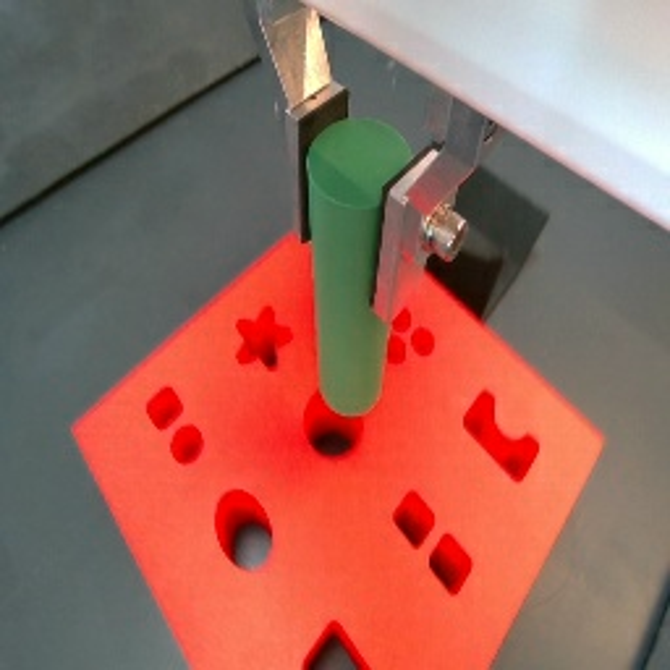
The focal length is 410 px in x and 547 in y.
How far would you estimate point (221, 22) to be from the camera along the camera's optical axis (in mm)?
470

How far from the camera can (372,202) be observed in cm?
11.5

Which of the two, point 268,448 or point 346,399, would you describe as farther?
point 268,448

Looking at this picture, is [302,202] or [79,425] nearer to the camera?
[302,202]

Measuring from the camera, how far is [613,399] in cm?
31.0

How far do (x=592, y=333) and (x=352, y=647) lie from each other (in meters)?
0.273

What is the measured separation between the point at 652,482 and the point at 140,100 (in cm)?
52.3

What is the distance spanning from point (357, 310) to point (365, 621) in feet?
0.423

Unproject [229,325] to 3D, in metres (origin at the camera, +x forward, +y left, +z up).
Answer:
(0.277, 0.066, 0.006)

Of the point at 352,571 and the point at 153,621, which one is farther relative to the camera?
the point at 153,621

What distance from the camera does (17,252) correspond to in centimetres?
36.9

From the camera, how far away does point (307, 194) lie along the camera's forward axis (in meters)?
0.135

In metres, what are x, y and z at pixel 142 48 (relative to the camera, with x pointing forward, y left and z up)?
(0.430, 0.196, 0.230)

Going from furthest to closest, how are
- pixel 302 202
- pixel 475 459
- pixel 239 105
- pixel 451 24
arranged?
pixel 239 105 > pixel 475 459 > pixel 302 202 > pixel 451 24

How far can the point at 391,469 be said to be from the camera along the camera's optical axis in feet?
0.771

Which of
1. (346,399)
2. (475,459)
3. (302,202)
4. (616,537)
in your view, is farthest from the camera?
(616,537)

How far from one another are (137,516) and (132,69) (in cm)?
36.5

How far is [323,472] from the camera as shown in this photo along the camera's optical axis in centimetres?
23.4

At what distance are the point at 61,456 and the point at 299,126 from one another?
0.269 meters

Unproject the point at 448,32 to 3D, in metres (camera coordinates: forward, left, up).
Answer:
(0.071, -0.021, 0.040)

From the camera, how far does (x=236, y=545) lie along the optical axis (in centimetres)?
25.6

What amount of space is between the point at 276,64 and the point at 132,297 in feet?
0.921

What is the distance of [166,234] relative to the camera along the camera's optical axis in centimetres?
38.0
